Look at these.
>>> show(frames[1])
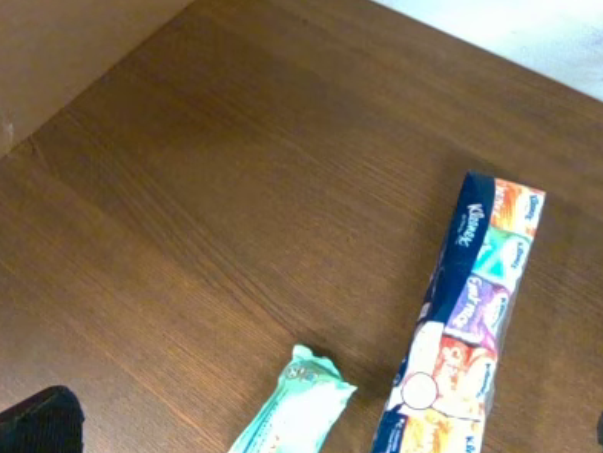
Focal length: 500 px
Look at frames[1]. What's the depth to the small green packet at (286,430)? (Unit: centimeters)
37.8
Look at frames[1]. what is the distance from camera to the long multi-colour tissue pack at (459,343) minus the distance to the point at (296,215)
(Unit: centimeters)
-14.6
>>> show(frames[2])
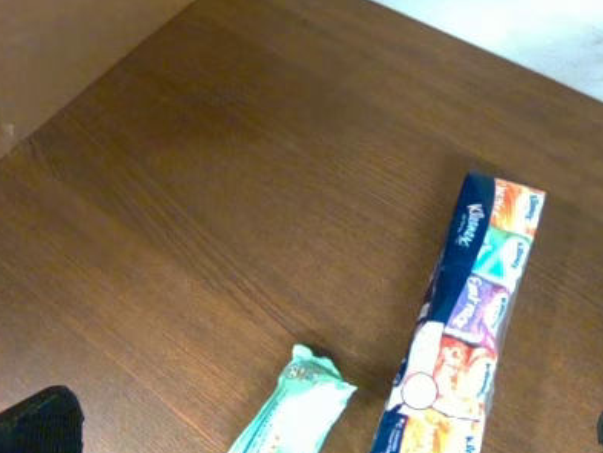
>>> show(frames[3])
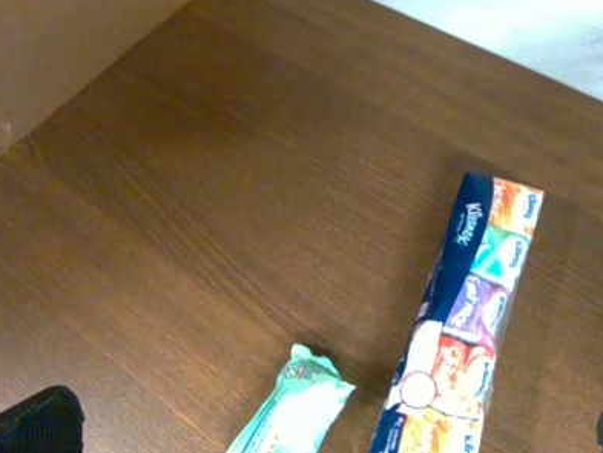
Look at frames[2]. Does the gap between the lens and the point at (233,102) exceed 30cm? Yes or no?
Yes
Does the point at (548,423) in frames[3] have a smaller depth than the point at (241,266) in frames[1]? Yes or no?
Yes
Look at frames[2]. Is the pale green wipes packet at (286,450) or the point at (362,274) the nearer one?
pale green wipes packet at (286,450)
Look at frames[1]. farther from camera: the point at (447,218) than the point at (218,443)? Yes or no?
Yes
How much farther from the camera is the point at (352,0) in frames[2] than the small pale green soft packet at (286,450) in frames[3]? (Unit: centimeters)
28.6
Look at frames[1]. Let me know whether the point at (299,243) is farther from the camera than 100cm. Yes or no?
No
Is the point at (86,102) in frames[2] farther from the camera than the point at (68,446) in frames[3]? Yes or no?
Yes
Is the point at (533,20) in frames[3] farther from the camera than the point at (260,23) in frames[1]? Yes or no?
No
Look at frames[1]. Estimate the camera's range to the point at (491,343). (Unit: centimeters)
36.4
